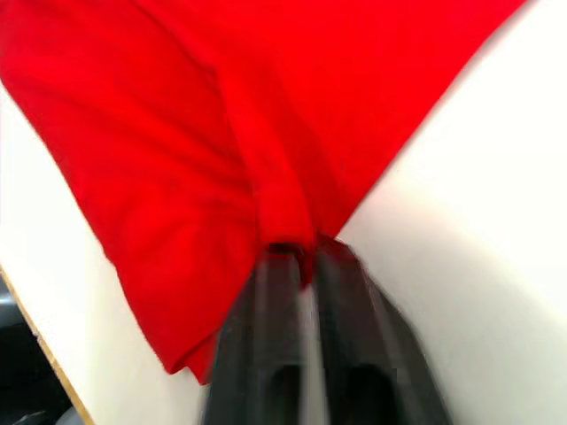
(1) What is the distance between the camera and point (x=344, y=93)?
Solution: 99 millimeters or so.
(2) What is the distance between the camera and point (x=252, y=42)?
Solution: 114 millimeters or so.
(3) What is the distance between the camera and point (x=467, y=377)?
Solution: 79 millimeters or so.
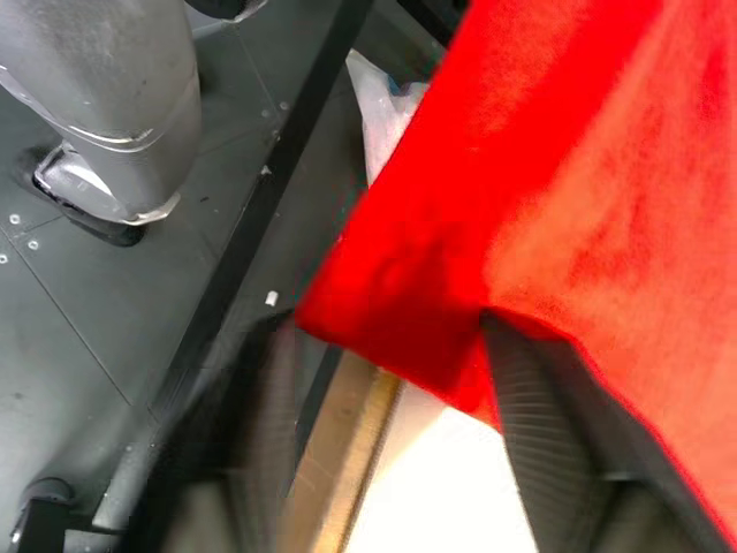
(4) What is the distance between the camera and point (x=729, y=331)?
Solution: 125 millimeters or so.
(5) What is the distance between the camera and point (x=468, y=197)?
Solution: 102 millimeters or so.
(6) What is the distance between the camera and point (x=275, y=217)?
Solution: 773 millimeters or so.
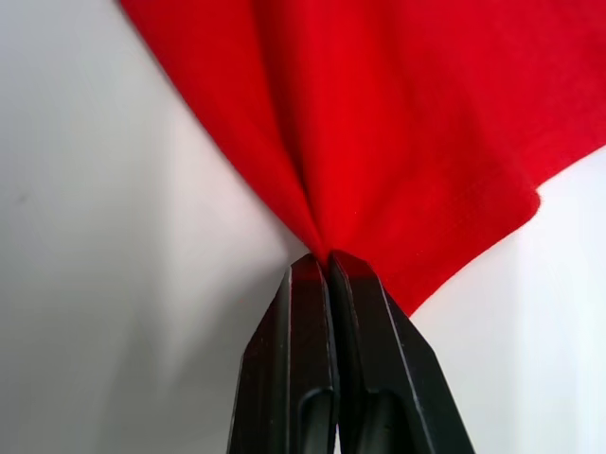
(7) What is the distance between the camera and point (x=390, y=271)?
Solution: 99 millimeters or so.
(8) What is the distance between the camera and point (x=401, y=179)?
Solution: 104 millimeters or so.
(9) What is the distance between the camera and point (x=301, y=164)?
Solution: 96 millimeters or so.
